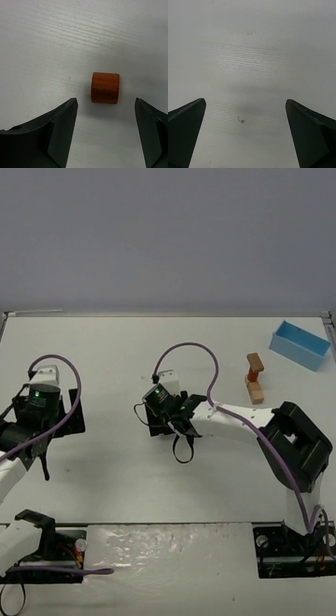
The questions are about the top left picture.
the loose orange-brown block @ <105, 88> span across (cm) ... 3.0
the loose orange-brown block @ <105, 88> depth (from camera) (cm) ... 15.6
